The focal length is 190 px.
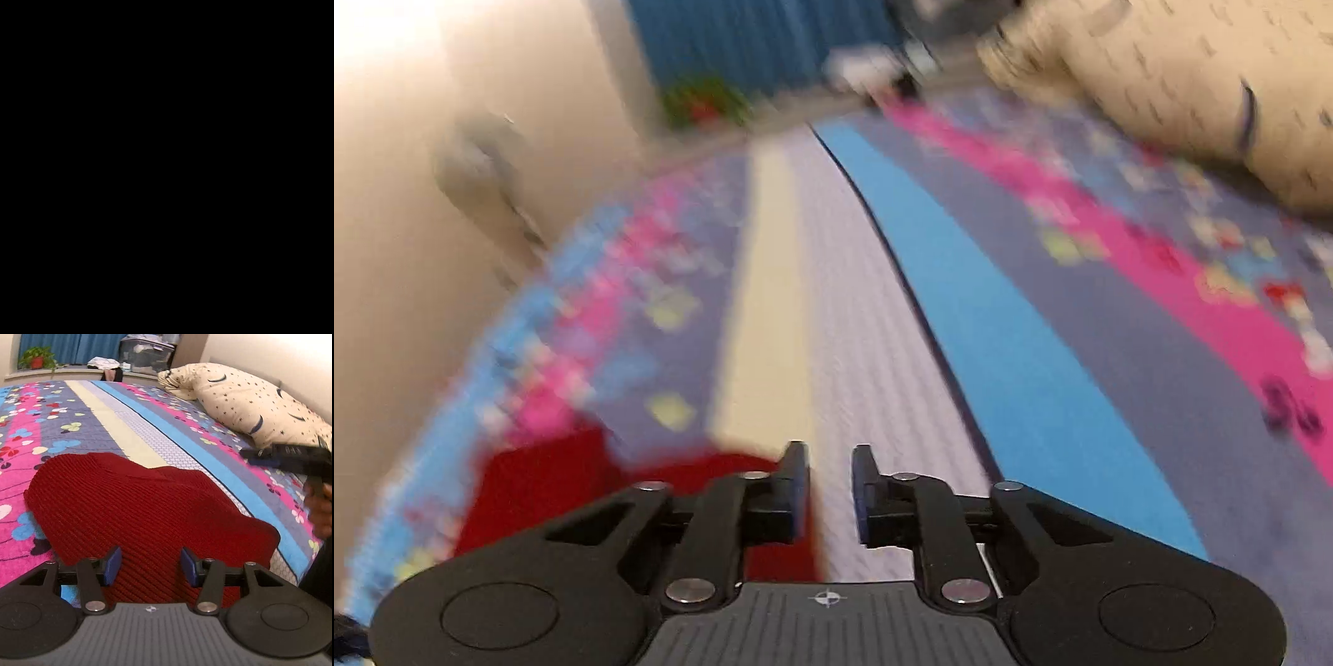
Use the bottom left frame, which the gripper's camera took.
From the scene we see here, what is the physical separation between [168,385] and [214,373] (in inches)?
17.02

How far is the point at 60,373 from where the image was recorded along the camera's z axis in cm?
132.8

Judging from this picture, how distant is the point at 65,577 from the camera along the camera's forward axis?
0.083 metres

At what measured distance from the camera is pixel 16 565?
0.177 m

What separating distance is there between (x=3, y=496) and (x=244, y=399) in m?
1.160

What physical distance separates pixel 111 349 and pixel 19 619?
269.3cm

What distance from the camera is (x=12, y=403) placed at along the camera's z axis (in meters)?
0.565

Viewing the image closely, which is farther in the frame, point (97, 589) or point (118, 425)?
point (118, 425)

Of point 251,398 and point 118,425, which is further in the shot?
point 251,398

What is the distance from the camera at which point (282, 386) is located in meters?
1.174

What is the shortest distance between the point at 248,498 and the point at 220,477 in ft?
0.314

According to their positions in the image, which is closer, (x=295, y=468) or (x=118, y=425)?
(x=295, y=468)

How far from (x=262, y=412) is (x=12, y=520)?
3.593ft

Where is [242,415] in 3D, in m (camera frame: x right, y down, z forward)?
(0.425, -0.464, 0.918)

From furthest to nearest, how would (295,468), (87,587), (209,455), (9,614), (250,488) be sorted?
(209,455) > (250,488) > (295,468) > (87,587) > (9,614)

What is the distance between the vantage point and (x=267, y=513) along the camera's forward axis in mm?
447

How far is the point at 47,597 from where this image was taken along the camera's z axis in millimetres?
56

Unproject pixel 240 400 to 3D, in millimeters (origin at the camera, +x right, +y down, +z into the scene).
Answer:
(435, -574, 937)

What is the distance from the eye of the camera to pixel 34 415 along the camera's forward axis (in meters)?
0.511

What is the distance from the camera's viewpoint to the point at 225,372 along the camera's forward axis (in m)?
1.070

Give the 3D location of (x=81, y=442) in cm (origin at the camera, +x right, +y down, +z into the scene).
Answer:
(-21.8, -15.3, 44.6)

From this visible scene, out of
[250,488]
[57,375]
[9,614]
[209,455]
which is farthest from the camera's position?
[57,375]

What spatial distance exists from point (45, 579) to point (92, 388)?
1207 millimetres
